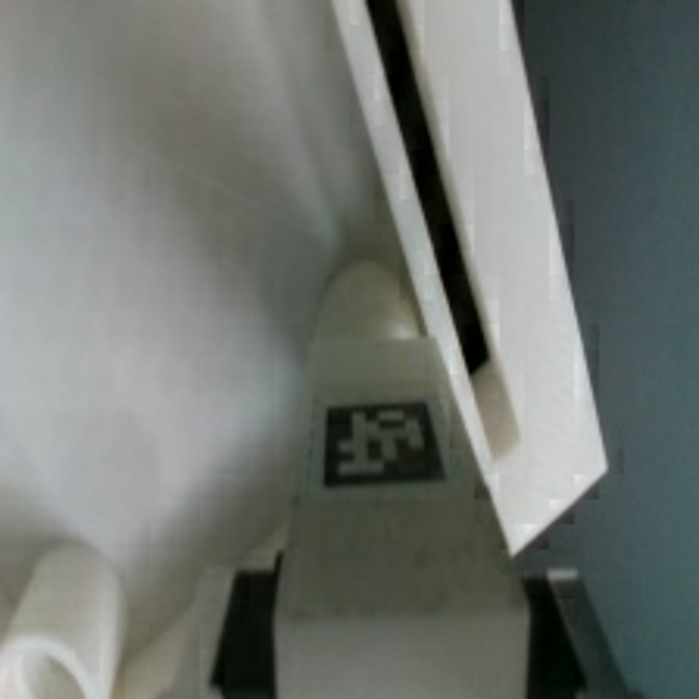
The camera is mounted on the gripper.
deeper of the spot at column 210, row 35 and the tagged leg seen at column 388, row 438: the spot at column 210, row 35
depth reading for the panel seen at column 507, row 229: 120 mm
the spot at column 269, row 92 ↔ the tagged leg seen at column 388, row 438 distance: 76 mm
